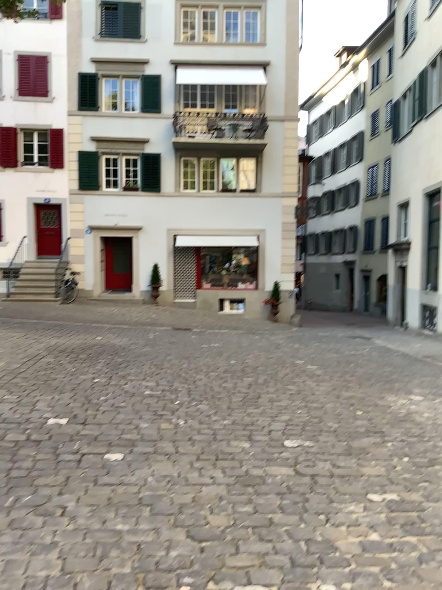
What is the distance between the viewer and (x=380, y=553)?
235 cm

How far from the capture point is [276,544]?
2398mm

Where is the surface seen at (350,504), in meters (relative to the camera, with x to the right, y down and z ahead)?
(0.75, 1.25, 2.84)

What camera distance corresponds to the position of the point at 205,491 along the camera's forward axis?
2.93m

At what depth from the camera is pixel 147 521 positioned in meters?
2.52

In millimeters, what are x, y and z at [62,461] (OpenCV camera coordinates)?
(-1040, 1134, 3229)

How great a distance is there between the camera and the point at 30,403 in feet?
14.5

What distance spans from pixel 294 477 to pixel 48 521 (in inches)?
60.8

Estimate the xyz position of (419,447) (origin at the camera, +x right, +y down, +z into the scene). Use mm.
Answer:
(1539, 1226, 3795)

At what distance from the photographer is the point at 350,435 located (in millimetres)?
4023

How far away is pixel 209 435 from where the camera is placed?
12.9 ft

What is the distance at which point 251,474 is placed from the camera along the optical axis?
3205 millimetres

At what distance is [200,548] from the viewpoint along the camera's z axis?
233 cm

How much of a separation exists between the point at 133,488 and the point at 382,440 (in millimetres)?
2095
